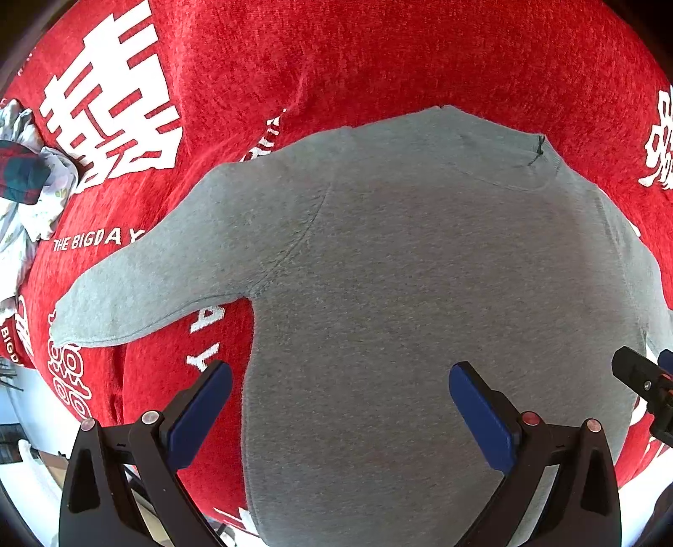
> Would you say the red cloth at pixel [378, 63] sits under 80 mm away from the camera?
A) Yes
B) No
B
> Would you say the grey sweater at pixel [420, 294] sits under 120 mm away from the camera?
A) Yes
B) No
B
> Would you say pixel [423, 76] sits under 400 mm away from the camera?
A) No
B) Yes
B
